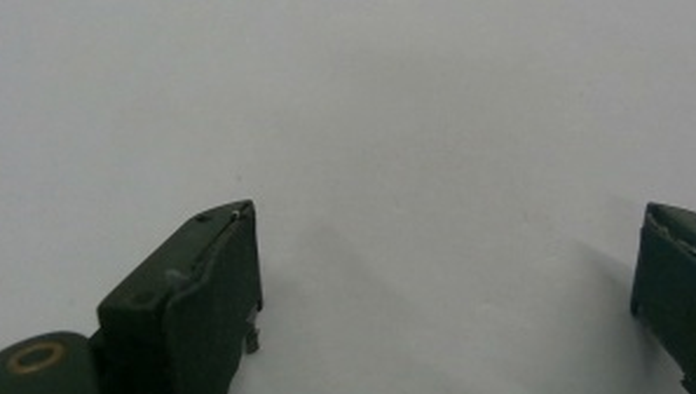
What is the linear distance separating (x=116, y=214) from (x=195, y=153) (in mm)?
23

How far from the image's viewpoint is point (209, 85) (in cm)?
14.3

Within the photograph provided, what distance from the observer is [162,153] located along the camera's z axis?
133mm

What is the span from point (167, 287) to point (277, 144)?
69mm

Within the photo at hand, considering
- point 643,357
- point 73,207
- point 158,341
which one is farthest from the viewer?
point 73,207

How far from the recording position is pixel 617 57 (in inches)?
5.48

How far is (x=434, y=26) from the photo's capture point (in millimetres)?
149

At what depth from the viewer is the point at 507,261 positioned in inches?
4.42

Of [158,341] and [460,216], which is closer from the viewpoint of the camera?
[158,341]

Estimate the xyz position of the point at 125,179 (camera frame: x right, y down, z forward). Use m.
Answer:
(-0.053, -0.004, 0.130)

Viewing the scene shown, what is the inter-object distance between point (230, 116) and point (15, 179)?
53 mm

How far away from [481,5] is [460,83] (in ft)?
0.104

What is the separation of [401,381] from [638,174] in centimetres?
7.8

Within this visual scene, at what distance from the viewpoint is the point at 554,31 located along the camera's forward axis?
14.5 cm

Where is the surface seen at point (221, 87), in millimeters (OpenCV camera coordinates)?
(-34, -29, 142)

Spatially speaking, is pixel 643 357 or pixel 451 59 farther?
pixel 451 59

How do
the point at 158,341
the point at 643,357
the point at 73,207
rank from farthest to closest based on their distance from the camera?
the point at 73,207 > the point at 643,357 > the point at 158,341

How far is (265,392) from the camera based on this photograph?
103 millimetres

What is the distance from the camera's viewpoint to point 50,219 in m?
0.126

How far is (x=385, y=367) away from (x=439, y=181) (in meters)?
0.046

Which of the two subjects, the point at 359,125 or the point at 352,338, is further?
the point at 359,125

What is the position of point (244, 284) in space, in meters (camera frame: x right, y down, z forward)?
(-0.017, 0.015, 0.088)

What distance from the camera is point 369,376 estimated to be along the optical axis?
10.3cm
